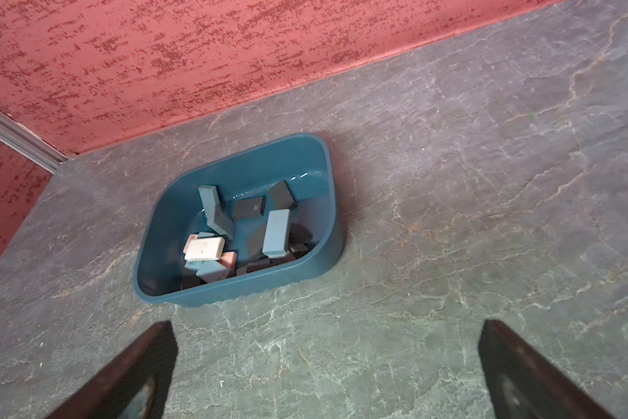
**Question:** Which way is the box at pixel (x=248, y=282) from the gripper, left or right?
**Answer:** left

**Question:** What is the depth gap between the gripper fingertips and the box at pixel (x=248, y=282), along the approach direction only? In centimetres, please. Number only.
**Answer:** 16.0

